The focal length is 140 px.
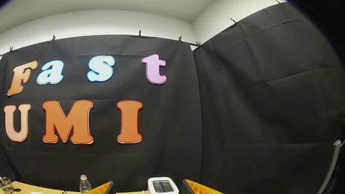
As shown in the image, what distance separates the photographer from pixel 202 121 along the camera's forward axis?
1017 millimetres

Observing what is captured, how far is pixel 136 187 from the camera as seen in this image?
2.280 ft

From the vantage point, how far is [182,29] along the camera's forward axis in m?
1.827

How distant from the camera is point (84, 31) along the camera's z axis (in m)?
1.028

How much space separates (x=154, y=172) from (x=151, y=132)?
0.305 metres

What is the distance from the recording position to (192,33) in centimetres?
189.4

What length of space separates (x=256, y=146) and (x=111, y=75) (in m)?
0.993

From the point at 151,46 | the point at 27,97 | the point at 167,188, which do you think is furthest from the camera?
the point at 151,46

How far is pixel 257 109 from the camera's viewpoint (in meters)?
0.648

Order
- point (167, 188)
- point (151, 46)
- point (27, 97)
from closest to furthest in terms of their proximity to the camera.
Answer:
point (167, 188) → point (27, 97) → point (151, 46)

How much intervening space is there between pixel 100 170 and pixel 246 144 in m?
0.878

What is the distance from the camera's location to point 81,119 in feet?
2.251

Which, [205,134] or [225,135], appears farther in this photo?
[205,134]

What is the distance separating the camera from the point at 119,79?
0.867m

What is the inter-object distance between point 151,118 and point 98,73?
1.598ft

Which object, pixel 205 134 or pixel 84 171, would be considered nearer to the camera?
pixel 84 171

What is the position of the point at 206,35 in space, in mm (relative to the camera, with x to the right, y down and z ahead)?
(501, -969, 1696)

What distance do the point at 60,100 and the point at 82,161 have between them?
465mm

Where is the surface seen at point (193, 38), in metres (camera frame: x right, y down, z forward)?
(0.336, -0.968, 1.839)

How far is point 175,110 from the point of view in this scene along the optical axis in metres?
0.965

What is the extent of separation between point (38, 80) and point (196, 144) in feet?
4.123

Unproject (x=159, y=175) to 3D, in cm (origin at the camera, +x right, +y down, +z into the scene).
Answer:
(-6.8, 58.4, 78.1)

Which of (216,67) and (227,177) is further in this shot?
(216,67)
